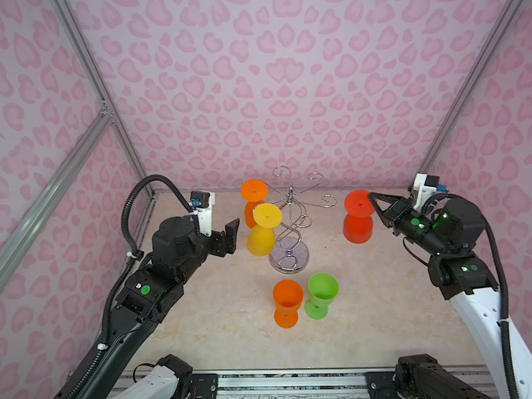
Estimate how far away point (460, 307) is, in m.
0.48
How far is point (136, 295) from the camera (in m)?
0.45
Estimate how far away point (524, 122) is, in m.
0.74
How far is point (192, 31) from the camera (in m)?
0.81
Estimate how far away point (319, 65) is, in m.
0.88
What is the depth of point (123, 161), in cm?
106.3
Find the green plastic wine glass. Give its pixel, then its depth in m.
(324, 287), 0.824 m
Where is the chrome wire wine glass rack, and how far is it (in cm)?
(289, 253), 99.5 cm
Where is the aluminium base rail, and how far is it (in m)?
(242, 396), 0.739 m
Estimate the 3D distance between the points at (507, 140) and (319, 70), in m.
0.59
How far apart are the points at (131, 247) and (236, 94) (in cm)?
66.7
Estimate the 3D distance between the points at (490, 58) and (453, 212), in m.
0.66
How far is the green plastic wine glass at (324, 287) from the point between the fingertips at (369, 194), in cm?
32.0
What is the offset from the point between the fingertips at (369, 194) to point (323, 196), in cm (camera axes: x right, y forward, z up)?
-9.4, 7.8, -0.1
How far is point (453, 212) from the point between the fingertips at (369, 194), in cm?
20.1
